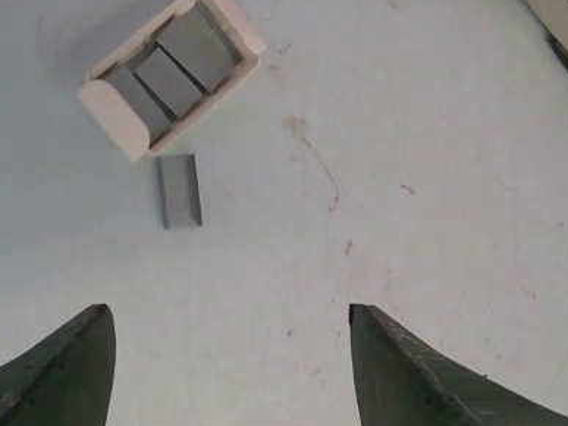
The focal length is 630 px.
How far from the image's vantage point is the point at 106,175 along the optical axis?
0.216 m

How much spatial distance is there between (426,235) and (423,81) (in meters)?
0.065

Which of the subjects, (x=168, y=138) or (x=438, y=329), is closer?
(x=168, y=138)

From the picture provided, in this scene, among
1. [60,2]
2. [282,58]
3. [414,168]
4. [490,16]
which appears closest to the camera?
[60,2]

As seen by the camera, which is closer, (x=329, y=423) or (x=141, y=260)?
(x=141, y=260)

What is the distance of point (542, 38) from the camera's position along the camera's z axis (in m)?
0.306

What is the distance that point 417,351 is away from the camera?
0.114 m

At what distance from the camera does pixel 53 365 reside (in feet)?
0.332

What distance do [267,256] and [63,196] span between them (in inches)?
3.08

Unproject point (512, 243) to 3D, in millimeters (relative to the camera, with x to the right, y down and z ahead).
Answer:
(103, 14, 293)

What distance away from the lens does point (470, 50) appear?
28.7 centimetres

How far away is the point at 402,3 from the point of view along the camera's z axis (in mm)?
272

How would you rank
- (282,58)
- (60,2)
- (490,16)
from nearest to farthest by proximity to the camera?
(60,2)
(282,58)
(490,16)

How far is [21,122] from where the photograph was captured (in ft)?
0.670

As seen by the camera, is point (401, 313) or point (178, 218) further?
point (401, 313)

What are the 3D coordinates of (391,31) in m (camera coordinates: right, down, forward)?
(0.044, -0.075, 0.269)

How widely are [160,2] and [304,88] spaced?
2.49 inches

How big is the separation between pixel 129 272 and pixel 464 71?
17.0 centimetres

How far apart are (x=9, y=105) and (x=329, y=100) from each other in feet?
0.394

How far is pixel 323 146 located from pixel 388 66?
4.6 cm

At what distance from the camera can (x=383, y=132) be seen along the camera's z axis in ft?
0.871

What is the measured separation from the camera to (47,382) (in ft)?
0.307

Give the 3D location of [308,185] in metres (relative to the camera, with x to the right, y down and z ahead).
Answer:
(0.009, -0.010, 0.249)
